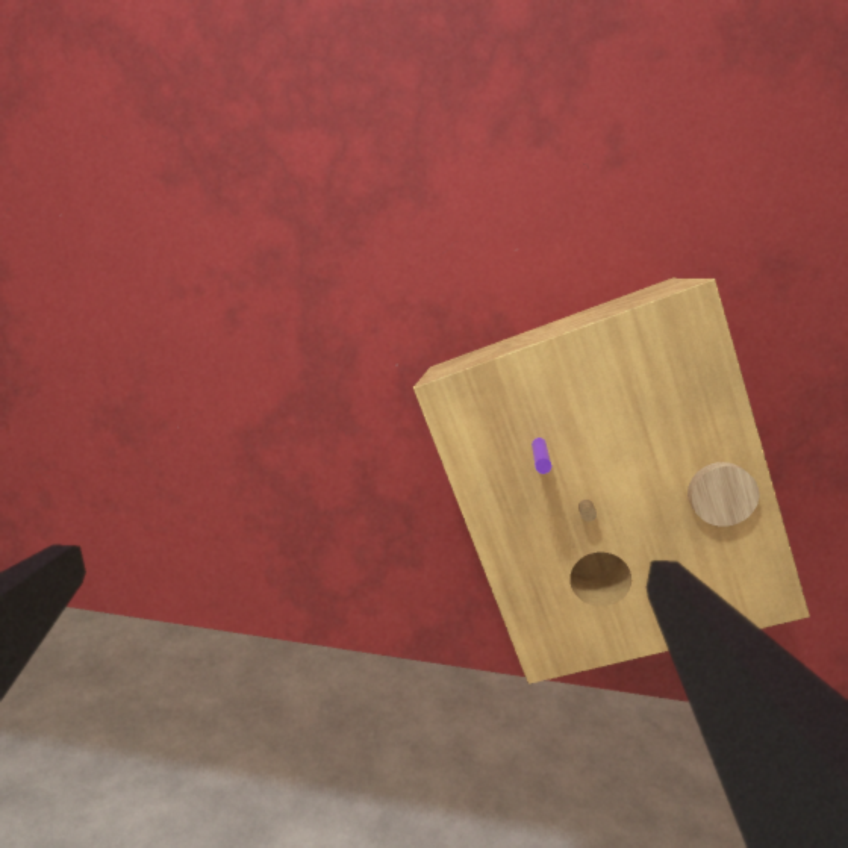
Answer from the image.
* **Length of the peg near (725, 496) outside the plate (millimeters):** 7 mm
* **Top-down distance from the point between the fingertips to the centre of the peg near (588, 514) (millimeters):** 89 mm
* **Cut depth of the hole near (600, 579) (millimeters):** 30 mm
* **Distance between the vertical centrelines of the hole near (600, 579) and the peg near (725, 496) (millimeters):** 71 mm
